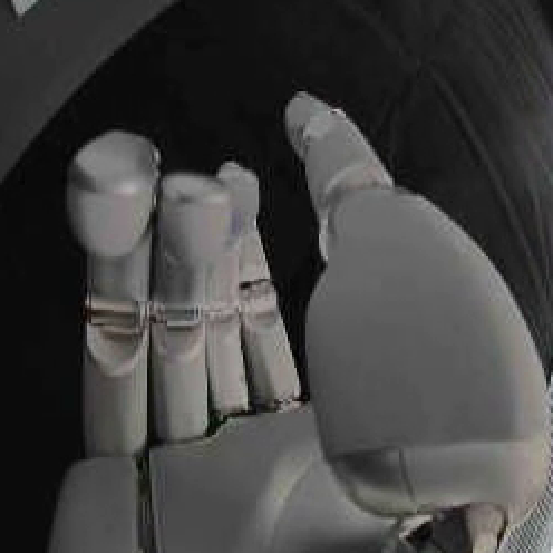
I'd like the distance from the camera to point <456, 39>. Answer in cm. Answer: 90.5 centimeters.
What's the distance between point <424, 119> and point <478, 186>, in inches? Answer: 13.0 inches.
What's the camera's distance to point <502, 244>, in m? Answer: 1.011 meters.
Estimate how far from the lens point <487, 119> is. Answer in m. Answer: 0.973 meters.
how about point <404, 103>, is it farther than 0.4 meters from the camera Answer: Yes.
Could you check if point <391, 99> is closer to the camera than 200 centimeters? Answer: Yes.
